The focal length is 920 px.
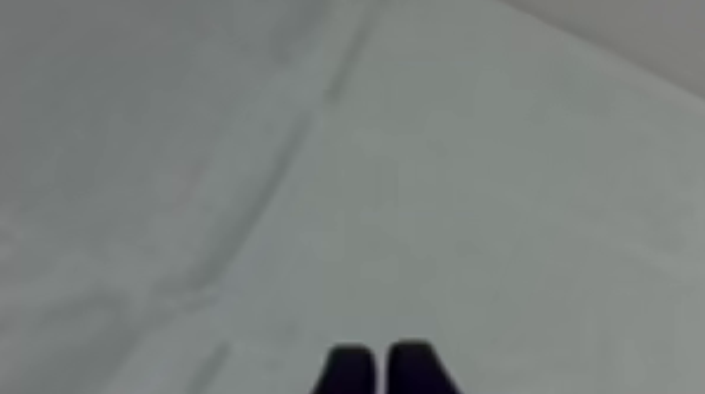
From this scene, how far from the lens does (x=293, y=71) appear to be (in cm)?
52.7

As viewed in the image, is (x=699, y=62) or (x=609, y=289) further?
(x=699, y=62)

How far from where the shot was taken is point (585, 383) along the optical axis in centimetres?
41.6

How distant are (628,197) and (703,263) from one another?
0.06 m

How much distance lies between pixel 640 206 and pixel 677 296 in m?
0.07

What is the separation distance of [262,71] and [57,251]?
0.18 meters

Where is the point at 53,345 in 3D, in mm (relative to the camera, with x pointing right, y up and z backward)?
(-116, -58, -339)

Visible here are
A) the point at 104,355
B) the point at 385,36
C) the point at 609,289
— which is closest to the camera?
the point at 104,355

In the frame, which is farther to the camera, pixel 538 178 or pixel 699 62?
pixel 699 62

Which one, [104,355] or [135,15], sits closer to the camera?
[104,355]

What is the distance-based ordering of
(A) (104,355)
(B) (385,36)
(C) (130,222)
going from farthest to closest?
(B) (385,36), (C) (130,222), (A) (104,355)

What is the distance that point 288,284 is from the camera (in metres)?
0.40

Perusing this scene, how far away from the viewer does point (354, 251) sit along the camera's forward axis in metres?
0.43

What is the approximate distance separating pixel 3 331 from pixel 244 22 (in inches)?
10.86

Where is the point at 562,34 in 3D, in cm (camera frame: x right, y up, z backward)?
(16.0, 12.3, -67.6)

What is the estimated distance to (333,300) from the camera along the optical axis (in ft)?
1.33

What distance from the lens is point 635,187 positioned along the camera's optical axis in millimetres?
550

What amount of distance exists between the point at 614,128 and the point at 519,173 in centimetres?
11.2

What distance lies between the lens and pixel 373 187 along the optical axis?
0.47 meters

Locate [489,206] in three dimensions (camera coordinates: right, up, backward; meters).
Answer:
(0.074, -0.005, -0.491)

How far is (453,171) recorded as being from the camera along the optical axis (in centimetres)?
50.7

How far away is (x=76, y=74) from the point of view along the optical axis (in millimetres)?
468
